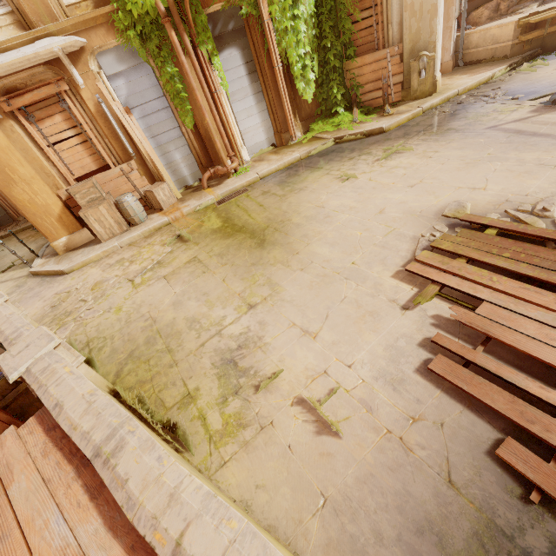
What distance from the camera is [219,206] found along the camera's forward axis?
25.8ft

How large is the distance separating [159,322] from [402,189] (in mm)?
5291

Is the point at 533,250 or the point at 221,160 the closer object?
the point at 533,250

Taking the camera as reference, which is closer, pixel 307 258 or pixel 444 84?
pixel 307 258

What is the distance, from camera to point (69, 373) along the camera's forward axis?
2637mm

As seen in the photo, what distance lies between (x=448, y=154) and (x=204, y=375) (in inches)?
266

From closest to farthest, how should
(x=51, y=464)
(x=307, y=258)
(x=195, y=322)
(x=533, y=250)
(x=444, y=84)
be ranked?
(x=51, y=464), (x=533, y=250), (x=195, y=322), (x=307, y=258), (x=444, y=84)

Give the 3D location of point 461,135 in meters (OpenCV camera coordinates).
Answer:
(4.45, -3.46, 6.73)

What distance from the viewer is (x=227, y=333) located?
4.08 meters

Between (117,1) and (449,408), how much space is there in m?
10.2

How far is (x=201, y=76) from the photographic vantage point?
24.9 feet

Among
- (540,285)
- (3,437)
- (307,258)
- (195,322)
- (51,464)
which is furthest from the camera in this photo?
(307,258)

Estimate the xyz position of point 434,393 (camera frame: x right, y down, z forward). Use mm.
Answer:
(1503, 1103, 2664)

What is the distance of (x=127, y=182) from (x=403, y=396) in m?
9.09

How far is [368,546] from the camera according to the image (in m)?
2.03

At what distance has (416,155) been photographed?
6.64m

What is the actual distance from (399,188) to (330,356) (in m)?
4.15

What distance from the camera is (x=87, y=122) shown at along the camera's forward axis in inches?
298

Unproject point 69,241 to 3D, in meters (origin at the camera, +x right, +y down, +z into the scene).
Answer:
(-6.18, -1.10, 8.26)

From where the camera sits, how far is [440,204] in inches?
193

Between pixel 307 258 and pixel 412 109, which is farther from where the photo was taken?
pixel 412 109

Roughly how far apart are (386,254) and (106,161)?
27.3 feet

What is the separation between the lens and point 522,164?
506cm
